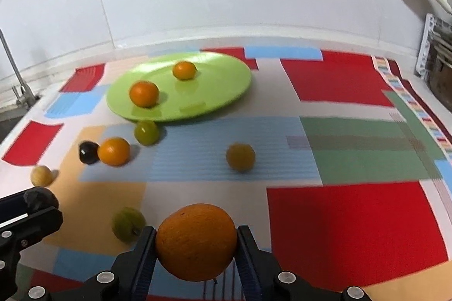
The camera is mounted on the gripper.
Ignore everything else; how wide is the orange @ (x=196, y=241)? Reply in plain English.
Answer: Edge to edge, the orange @ (x=196, y=241) spans 0.037 m.
